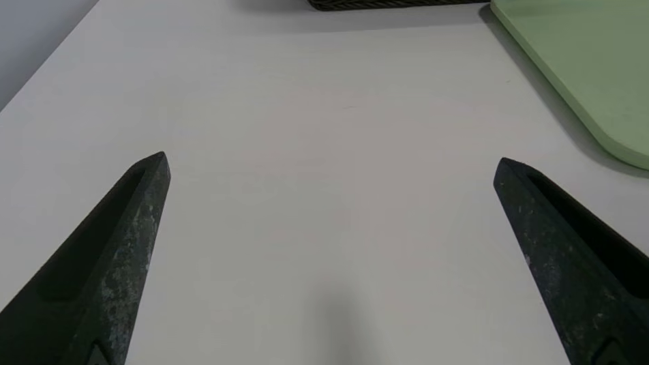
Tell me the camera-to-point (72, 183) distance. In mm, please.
267 mm
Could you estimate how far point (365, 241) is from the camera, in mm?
229 mm
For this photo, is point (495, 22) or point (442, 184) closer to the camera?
point (442, 184)
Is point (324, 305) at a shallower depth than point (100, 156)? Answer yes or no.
yes
